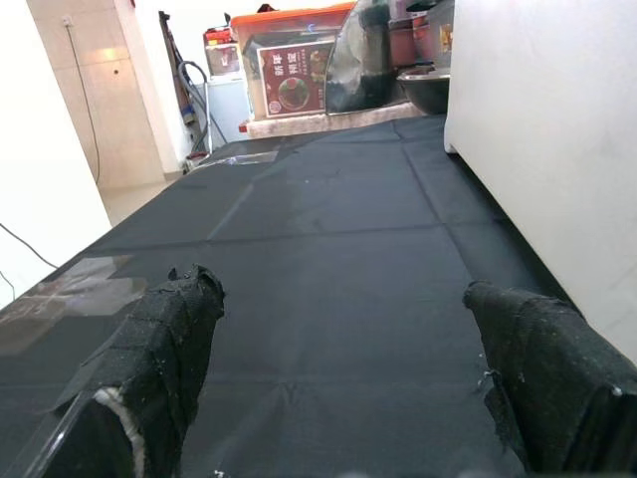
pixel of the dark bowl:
428,88
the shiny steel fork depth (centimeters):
no shiny steel fork in view
